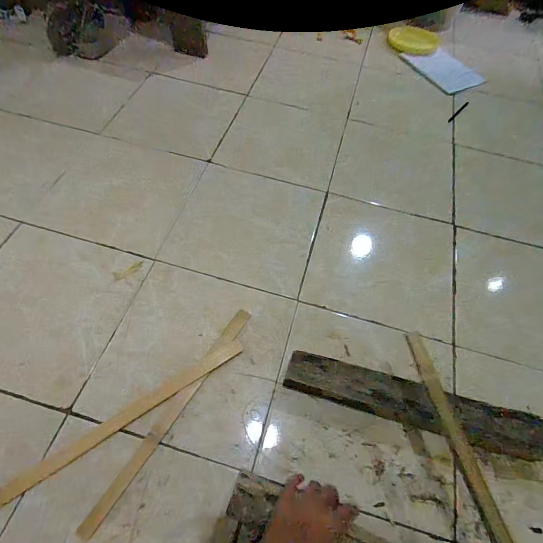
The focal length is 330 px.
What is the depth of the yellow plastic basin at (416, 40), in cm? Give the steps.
Endpoints: (387, 36), (439, 45)
Physical size ≈ 18.3 cm
Size in pixels = √((439 − 387)² + (45 − 36)²) = 53 px
Depth = focal length × physical size / size in pixels = 330 × 18.3 / 53 = 113.9 cm
